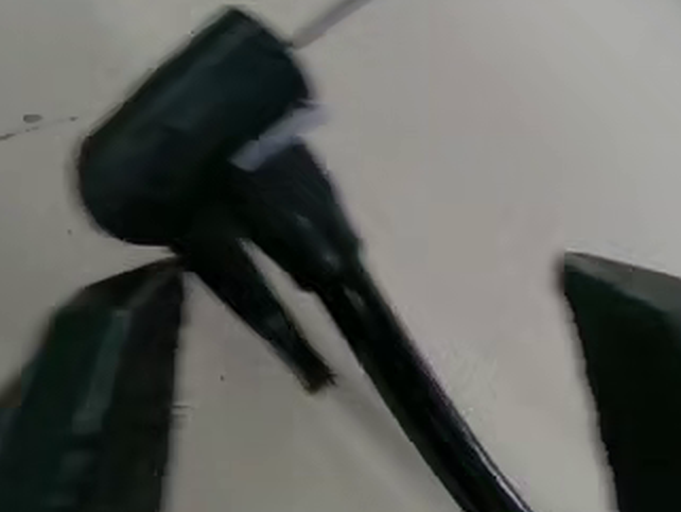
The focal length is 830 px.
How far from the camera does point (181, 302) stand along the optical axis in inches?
4.44

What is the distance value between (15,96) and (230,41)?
6.6 centimetres

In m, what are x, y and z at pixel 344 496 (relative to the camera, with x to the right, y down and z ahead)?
(0.001, 0.043, 0.152)

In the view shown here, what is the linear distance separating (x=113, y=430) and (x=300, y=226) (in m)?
0.045

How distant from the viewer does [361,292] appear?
110 millimetres

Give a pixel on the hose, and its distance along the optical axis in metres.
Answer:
(455, 438), 0.114 metres

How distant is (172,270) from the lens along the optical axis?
11.1cm

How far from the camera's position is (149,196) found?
102 millimetres

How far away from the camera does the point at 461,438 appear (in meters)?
0.114

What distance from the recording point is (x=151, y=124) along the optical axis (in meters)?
0.102

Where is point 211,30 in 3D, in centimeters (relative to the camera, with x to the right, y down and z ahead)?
(-1.7, -3.0, 10.8)

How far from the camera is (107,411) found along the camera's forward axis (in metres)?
0.069

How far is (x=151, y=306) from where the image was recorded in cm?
9.7

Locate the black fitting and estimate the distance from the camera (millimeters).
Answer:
(189, 145), 104 millimeters
